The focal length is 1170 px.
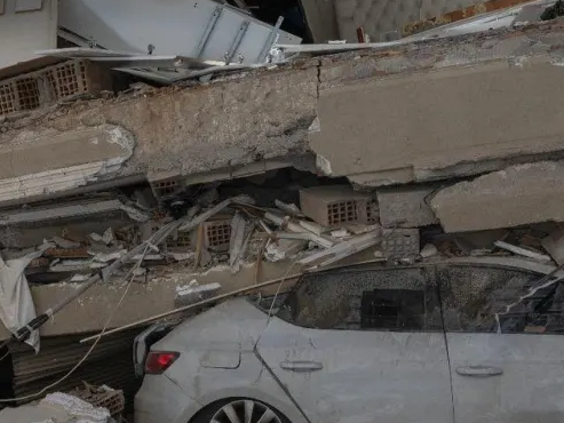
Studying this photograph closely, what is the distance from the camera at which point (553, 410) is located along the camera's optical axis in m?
7.05

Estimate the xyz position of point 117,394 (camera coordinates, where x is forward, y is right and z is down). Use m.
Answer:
(8.03, -1.13, 1.27)

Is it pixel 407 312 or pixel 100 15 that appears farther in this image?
pixel 100 15

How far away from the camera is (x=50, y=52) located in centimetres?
924

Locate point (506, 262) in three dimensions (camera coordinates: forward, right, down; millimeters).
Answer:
(7467, 1323, 322)

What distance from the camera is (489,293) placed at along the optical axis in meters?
7.34

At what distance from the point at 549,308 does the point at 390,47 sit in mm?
2346

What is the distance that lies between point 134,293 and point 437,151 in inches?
90.5

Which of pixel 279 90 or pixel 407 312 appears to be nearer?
pixel 407 312

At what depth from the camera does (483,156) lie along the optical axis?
8.22 metres

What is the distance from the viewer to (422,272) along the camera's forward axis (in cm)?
743

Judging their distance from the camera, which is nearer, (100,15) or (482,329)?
(482,329)

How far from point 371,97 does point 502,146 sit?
0.93 meters

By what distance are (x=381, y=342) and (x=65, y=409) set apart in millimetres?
2052

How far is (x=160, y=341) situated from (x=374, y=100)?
2.26 m

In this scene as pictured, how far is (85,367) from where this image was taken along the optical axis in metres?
8.92

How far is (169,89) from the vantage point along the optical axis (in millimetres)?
8938

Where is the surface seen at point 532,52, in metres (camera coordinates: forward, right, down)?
(8.32, 1.61, -1.04)

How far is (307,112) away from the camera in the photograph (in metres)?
8.57

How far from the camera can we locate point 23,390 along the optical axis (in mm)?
8764

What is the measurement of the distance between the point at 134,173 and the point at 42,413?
2178mm
